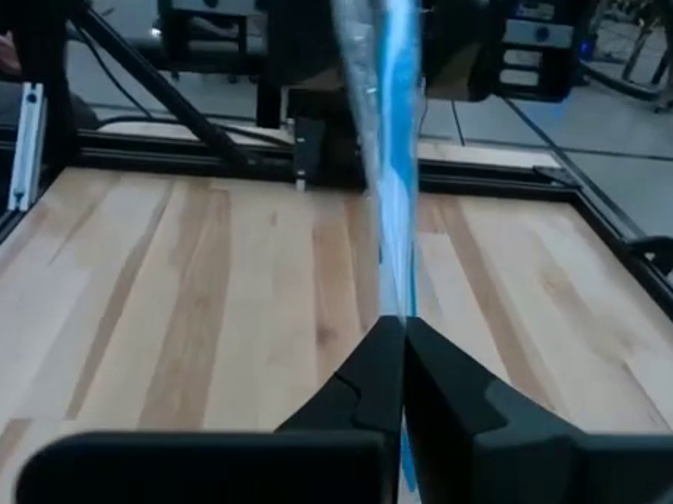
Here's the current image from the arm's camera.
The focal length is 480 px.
Relative to the camera, point <218, 332> sits at a depth of 43 cm.
Relative to the camera, point <568, 159> sits at a depth of 307 cm.
Point <493, 382> appears at a camera distance of 7 cm.
The picture puts point <307, 102> at a depth of 64 cm.
The camera is separated from point <457, 256> by 57 cm.
Measured from the camera, point <506, 482> is 5 cm away.
